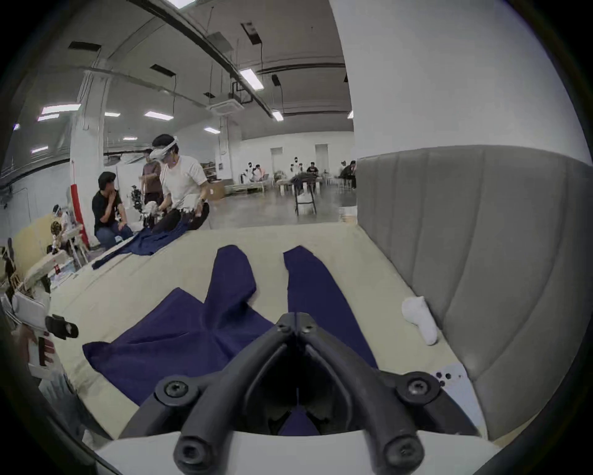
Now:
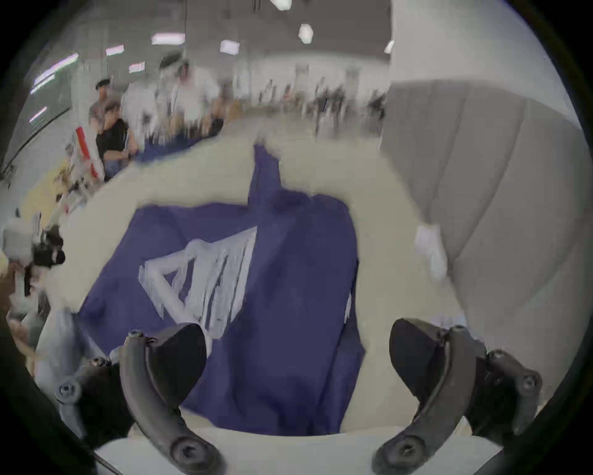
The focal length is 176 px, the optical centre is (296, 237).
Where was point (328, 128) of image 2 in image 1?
[307, 204]
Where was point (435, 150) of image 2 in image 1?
[407, 222]
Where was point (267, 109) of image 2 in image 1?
[248, 189]
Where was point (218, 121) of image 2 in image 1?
[204, 207]
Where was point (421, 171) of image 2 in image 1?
[398, 243]
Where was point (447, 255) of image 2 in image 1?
[436, 317]
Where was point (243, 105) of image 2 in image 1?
[226, 186]
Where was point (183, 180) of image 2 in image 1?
[175, 271]
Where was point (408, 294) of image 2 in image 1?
[404, 364]
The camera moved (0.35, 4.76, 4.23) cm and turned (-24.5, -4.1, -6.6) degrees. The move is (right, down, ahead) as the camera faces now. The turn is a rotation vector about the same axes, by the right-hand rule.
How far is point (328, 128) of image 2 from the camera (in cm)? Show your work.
Same point in image 1: (307, 204)
Lens distortion: too large to triangulate
Estimated depth ≈ 257.6 cm
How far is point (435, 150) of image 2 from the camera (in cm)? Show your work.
Same point in image 1: (407, 222)
Lens distortion: too large to triangulate
Estimated depth ≈ 32.2 cm
